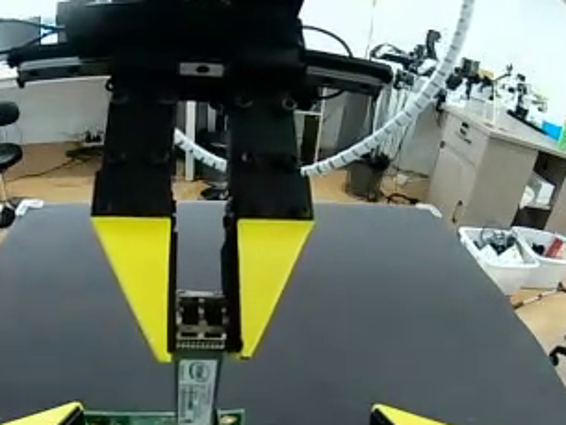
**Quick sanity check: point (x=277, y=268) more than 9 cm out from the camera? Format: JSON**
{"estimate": true}

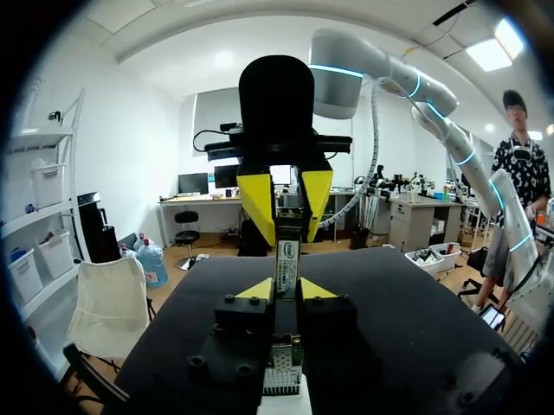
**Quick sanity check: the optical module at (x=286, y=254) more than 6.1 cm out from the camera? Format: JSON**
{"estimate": true}

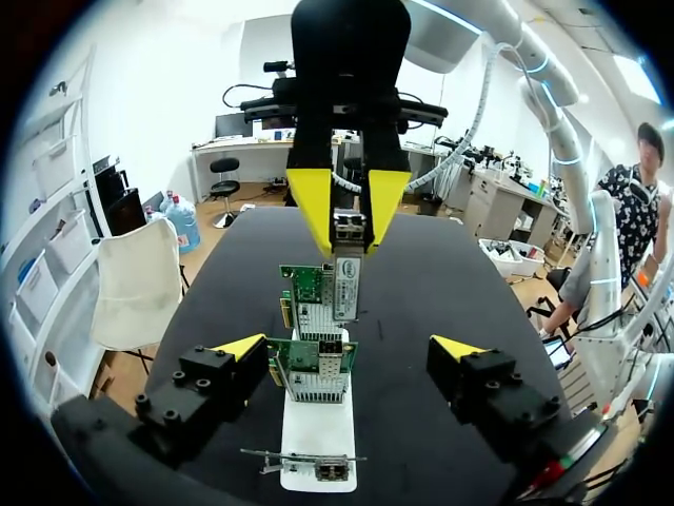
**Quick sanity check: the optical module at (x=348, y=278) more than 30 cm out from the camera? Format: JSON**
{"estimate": false}

